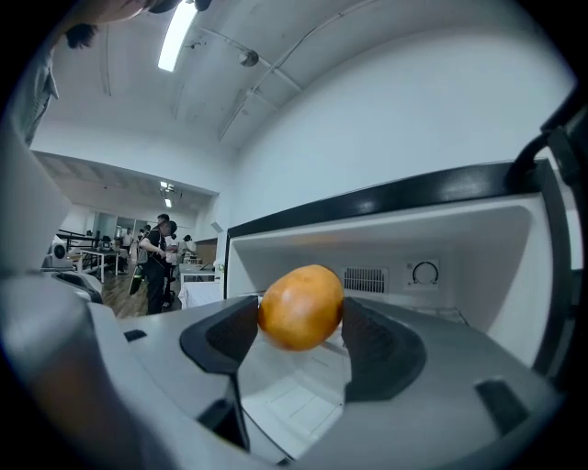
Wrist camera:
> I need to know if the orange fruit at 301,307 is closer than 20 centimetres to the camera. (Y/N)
Y
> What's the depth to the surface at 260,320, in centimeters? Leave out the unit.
8.8
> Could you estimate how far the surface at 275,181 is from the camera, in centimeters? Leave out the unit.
134.8
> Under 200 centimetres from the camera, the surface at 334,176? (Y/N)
Y
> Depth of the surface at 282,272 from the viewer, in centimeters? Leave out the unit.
35.2
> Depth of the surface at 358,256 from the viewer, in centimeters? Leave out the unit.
29.1
